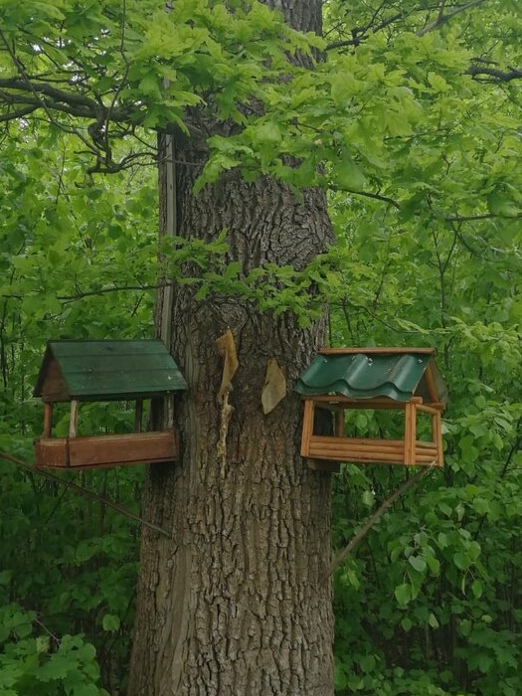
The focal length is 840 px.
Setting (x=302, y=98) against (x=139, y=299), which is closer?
(x=302, y=98)

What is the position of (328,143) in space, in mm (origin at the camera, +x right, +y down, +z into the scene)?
(181, -548, 2216)

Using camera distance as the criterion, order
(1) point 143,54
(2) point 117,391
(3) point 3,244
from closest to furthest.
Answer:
(1) point 143,54
(2) point 117,391
(3) point 3,244

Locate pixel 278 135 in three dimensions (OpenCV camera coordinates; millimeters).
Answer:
(46, -539, 2098)

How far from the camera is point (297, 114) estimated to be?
2.16 m

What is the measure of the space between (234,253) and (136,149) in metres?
4.34

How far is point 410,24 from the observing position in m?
4.10

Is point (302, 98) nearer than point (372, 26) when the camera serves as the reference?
Yes

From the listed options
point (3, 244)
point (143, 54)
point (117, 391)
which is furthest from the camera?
point (3, 244)

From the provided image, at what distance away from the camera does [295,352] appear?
3091mm

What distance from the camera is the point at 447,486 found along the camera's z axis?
383 centimetres

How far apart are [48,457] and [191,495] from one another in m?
0.56

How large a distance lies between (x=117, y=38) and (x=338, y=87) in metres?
0.66

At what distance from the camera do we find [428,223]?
111 inches

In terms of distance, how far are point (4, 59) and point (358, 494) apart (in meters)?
2.45

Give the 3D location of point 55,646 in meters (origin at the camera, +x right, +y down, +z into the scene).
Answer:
(-0.90, 1.30, 3.73)

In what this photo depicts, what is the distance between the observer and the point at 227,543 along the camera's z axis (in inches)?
116

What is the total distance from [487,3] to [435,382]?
2.81 m

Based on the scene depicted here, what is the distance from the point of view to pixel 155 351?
3.03m

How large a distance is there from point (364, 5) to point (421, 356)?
8.20ft

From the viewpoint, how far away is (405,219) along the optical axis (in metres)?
2.62

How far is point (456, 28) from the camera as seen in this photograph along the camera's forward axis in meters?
4.57

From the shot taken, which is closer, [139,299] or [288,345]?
[288,345]
